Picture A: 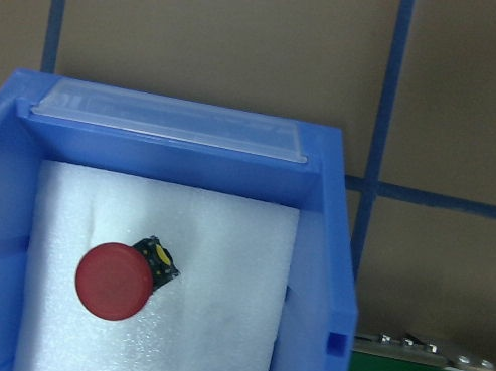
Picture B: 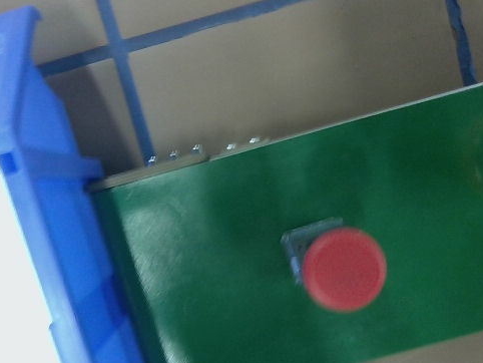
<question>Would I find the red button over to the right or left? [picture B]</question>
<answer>right</answer>
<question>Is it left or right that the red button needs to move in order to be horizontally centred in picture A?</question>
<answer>right</answer>
